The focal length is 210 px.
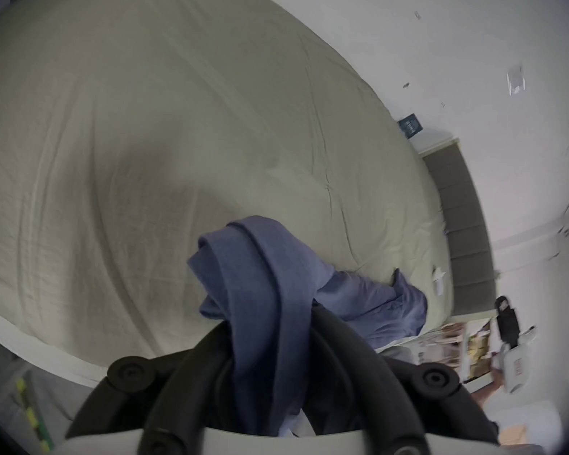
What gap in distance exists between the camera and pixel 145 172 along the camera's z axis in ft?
0.554

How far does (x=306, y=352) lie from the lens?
0.271 feet

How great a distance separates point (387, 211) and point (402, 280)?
0.183 metres

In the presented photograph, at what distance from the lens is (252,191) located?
247mm

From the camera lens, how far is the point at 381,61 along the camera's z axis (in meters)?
0.738

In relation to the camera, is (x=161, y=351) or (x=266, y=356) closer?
(x=266, y=356)

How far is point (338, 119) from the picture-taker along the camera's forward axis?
1.468ft

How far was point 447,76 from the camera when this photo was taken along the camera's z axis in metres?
0.677

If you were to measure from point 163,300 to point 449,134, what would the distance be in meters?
1.735

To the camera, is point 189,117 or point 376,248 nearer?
point 189,117

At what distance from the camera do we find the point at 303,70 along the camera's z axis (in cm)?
41.0

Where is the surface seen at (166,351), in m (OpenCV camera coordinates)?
(-0.109, 0.118, 0.149)

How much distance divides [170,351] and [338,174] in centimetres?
37.9

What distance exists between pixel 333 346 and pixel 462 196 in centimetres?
138.1

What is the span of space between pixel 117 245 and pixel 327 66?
0.735m

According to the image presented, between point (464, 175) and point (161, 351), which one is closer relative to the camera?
point (161, 351)

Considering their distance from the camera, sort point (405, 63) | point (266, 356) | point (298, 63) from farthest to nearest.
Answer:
point (405, 63), point (298, 63), point (266, 356)

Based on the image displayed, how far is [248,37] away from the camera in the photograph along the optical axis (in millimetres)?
306

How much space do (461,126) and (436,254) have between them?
98.7cm

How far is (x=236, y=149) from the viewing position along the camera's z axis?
241mm

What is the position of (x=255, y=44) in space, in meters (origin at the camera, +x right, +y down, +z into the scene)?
(-0.065, -0.383, 0.312)

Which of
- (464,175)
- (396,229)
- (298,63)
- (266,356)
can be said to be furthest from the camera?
(464,175)

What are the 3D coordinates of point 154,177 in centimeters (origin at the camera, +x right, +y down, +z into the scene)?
(-13.0, -4.7, 17.5)
